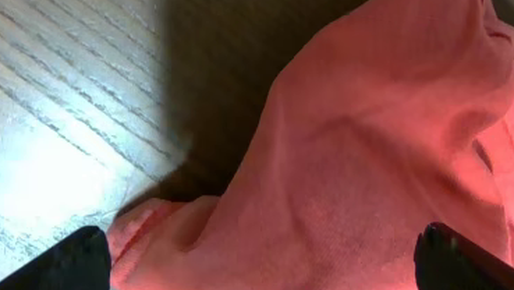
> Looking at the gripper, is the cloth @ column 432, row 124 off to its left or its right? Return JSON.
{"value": "right"}
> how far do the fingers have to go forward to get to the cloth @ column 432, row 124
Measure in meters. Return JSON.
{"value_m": 0.052}
